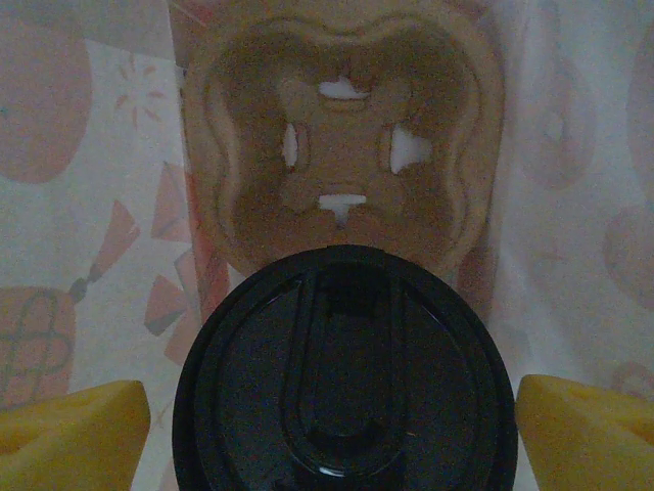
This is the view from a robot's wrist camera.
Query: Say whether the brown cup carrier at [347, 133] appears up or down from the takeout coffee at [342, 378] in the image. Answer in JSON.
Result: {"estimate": "up"}
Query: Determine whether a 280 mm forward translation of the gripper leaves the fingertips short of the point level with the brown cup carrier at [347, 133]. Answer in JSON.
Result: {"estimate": false}
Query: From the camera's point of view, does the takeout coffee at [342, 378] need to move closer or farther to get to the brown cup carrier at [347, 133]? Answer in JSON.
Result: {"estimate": "farther"}
